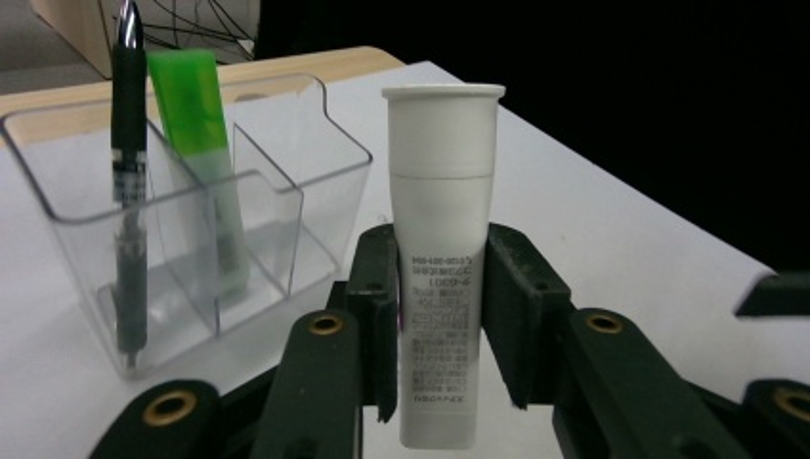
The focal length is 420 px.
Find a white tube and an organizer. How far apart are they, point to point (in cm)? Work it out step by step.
White tube: pixel (442, 115), depth ≈ 8.2 cm
Organizer: pixel (297, 228), depth ≈ 19.6 cm
Difference in the image plane ≈ 6.2 cm
Depth difference = 19.6 - 8.2 = 11.4 cm
Distance = sqrt(difference in the image plane^2 + depth difference^2) = sqrt(6.2^2 + 11.4^2) = 13.0 cm
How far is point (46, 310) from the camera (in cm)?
19.7
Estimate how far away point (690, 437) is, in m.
0.046
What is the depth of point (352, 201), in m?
0.216
